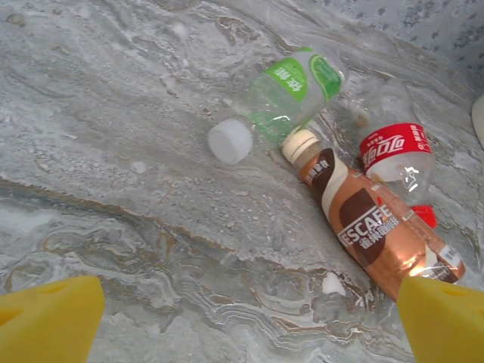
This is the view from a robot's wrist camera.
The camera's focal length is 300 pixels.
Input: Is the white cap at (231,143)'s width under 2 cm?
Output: No
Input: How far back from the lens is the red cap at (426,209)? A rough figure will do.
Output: The camera sees the red cap at (426,209) at a depth of 25 cm.
